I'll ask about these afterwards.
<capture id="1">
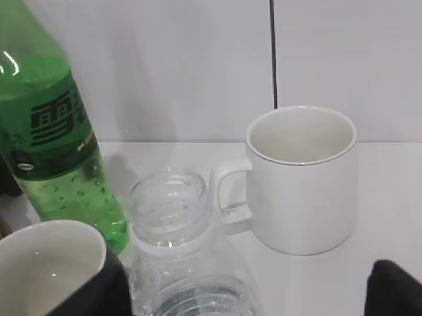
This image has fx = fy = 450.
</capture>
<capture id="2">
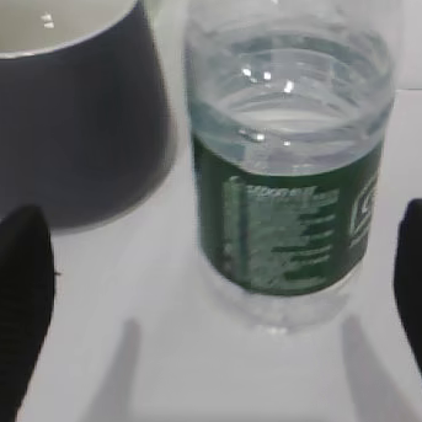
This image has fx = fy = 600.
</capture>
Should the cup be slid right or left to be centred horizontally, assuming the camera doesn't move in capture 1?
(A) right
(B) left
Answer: (B)
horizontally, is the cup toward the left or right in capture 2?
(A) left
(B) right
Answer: (A)
